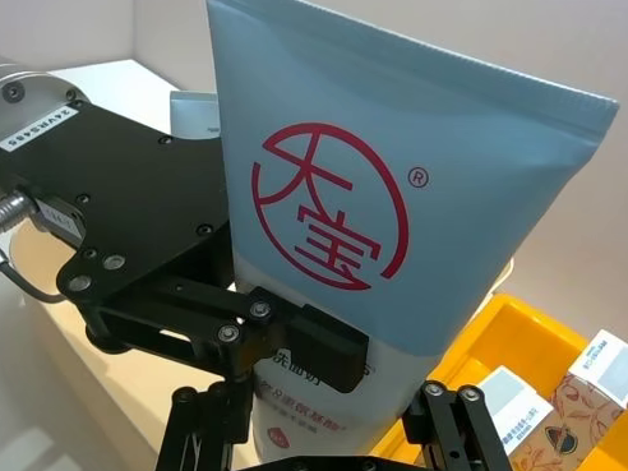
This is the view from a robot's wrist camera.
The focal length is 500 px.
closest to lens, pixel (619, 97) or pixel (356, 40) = pixel (356, 40)
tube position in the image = (393, 202)
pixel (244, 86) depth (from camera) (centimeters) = 10.4
